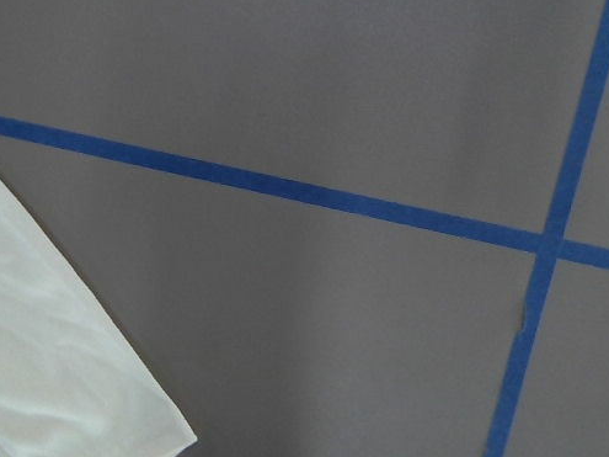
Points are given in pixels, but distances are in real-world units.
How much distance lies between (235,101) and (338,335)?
0.433ft

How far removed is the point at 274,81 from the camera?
11.41 inches

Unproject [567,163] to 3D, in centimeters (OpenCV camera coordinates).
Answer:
(12.8, -3.2, 28.5)

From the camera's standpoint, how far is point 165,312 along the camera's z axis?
30.1 centimetres

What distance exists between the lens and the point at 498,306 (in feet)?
0.956

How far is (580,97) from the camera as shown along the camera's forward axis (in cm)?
28.3

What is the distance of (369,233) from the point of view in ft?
0.959

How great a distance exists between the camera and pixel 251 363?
300 millimetres

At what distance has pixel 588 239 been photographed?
287 mm

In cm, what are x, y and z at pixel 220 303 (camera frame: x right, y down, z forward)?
(-4.4, 4.0, 29.9)

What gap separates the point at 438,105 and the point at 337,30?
0.062 metres

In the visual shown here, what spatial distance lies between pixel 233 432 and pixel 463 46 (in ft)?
0.758

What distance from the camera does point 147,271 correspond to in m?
0.300

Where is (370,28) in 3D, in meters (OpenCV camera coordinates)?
(0.033, -0.099, 0.286)

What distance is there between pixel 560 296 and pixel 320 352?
0.123 m

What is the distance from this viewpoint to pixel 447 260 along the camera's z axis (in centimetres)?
29.1

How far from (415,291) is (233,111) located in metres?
0.131

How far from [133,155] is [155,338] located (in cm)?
9.8

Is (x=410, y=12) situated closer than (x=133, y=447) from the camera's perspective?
Yes
